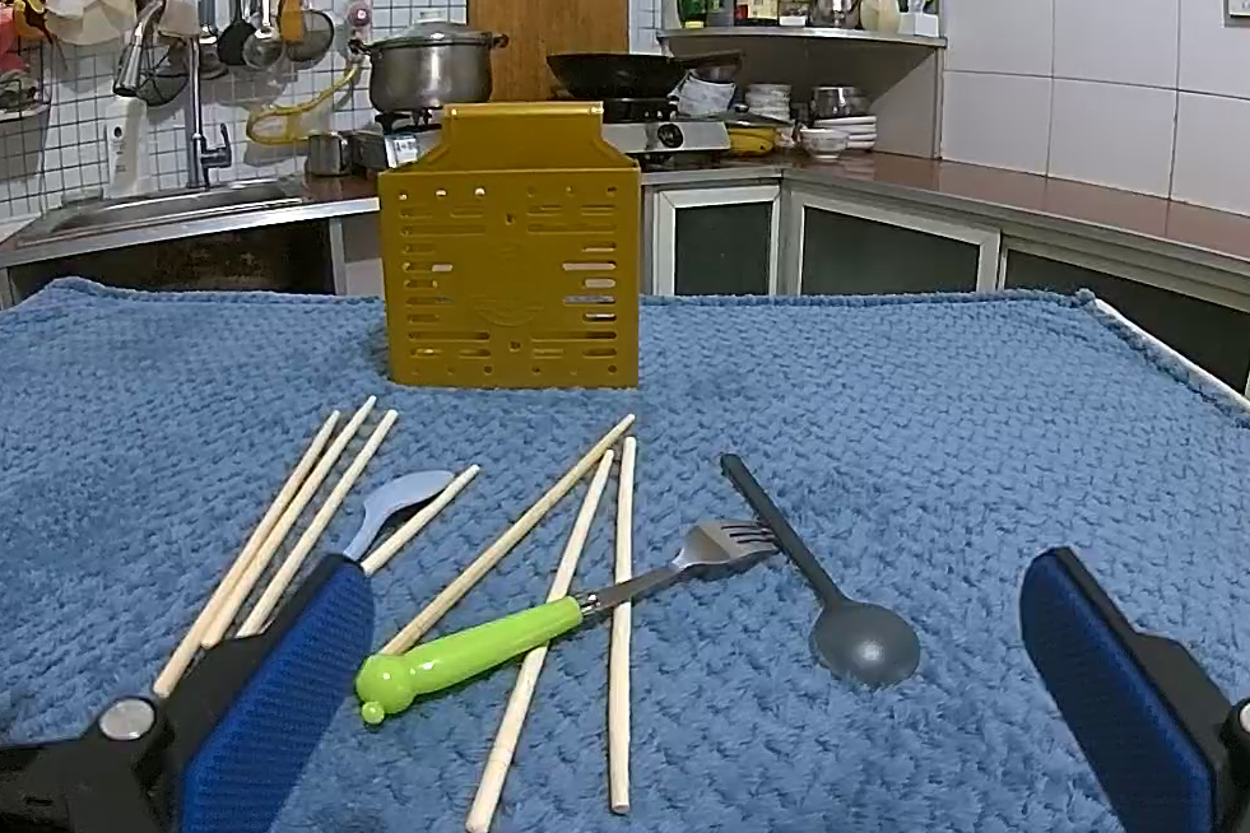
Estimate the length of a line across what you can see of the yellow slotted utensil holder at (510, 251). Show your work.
True span ≈ 15.2 cm
Edge pixels: (380, 245), (641, 245)
Span in pixels = 641 − 380 = 261 px
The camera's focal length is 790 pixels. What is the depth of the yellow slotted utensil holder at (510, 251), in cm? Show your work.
Depth = focal length × true span / span in pixels = 790 × 15.2 / 261 = 46.0 cm
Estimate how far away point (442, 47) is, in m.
1.329
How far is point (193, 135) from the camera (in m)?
1.318
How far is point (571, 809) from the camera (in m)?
0.179
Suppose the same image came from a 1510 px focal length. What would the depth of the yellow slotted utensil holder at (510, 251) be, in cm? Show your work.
Depth = focal length × true span / span in pixels = 1510 × 15.2 / 261 = 87.9 cm
